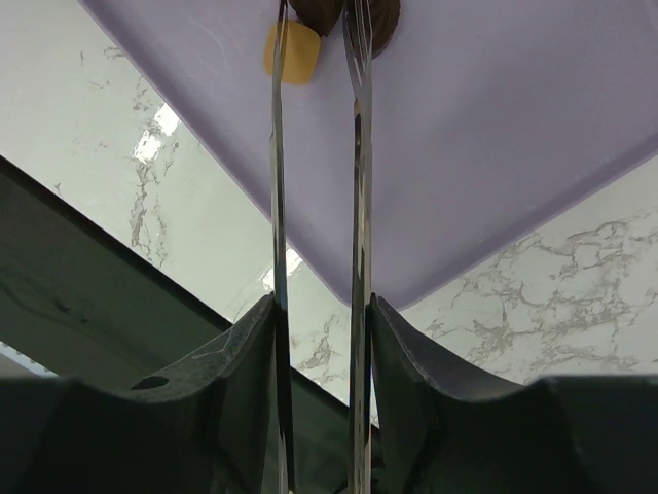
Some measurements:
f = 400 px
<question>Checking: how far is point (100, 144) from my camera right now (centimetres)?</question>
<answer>22.9 centimetres</answer>
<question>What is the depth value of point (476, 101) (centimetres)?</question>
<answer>20.9 centimetres</answer>
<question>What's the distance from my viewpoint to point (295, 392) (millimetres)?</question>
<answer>293 millimetres</answer>
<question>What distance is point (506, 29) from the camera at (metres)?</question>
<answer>0.195 metres</answer>
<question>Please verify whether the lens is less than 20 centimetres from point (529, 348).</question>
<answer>no</answer>
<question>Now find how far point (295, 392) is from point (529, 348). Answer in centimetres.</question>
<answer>16.7 centimetres</answer>
